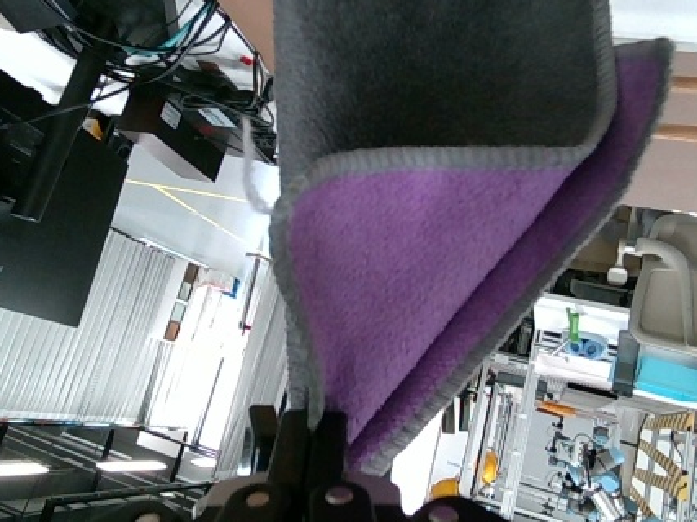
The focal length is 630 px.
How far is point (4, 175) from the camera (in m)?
0.888
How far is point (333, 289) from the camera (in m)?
0.155
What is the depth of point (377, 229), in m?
0.156
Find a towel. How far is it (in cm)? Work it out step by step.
Pixel: (464, 118)
Edge pixels: (279, 143), (641, 147)
Span in pixels = sqrt((641 - 279)^2 + (147 - 143)^2) = 362 px
True span: about 9.8 cm
Depth = focal length * true span / span in pixels = 630 * 9.8 / 362 = 17.1 cm
